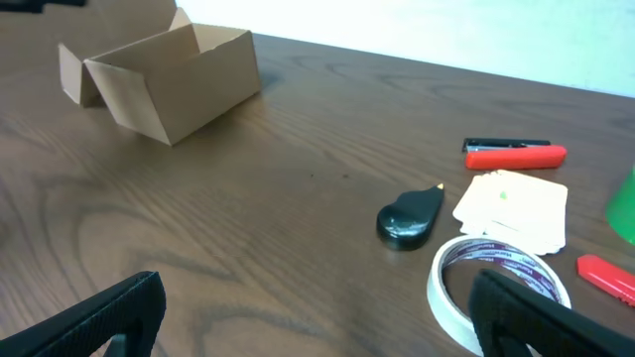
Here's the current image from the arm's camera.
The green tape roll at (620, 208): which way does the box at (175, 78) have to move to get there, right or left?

right

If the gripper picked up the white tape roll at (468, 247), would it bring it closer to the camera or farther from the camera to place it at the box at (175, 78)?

farther

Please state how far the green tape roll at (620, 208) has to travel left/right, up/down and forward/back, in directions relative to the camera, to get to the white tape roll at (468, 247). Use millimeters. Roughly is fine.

148 left; 29 down; 25 back

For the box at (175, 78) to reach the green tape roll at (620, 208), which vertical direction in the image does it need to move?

down

